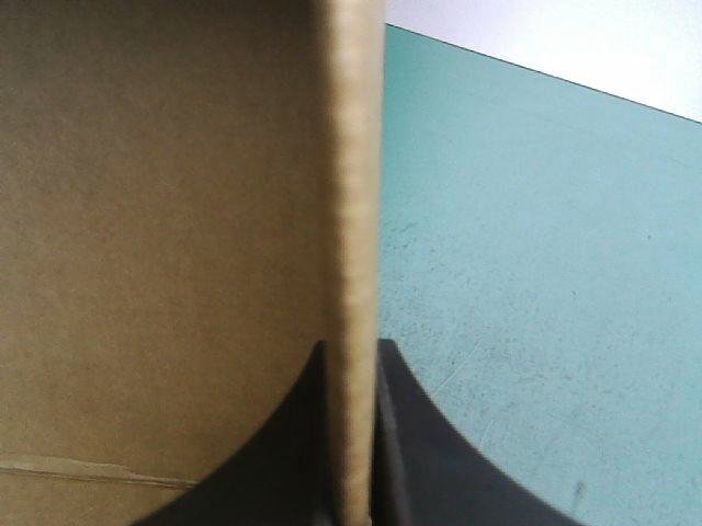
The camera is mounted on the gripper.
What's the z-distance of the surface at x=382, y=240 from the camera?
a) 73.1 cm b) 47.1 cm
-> b
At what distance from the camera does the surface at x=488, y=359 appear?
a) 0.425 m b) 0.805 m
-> a
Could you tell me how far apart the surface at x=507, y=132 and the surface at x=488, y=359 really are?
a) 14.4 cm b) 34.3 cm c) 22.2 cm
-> c
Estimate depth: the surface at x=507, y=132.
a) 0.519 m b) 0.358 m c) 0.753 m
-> a
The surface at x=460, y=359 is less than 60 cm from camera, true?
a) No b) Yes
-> b
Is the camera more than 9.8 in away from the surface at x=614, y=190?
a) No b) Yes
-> b
